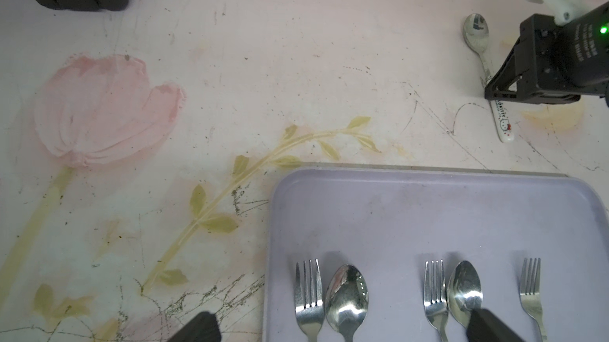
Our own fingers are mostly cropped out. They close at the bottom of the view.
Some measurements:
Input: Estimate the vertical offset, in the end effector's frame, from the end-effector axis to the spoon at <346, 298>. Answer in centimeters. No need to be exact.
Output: 9 cm down
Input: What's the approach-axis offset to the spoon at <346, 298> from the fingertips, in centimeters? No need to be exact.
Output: 9 cm
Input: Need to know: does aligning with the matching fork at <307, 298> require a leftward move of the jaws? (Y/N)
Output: Y
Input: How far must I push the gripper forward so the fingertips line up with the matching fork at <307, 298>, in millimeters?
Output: 92 mm
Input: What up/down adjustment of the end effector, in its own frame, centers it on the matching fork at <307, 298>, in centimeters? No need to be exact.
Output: 10 cm down
